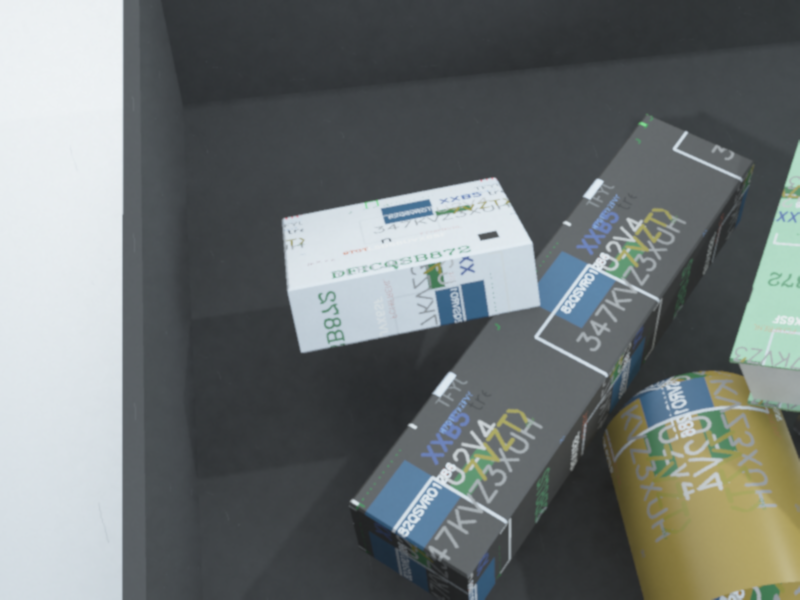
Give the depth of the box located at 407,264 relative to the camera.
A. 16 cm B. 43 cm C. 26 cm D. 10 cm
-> B
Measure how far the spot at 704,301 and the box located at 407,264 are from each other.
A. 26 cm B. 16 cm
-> B
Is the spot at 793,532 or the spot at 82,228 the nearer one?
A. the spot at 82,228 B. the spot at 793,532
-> B
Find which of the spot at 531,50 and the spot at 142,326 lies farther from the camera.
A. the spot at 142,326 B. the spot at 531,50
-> B
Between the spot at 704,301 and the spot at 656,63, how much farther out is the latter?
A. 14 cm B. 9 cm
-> B
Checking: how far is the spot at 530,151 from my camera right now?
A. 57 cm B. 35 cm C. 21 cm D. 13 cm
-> A
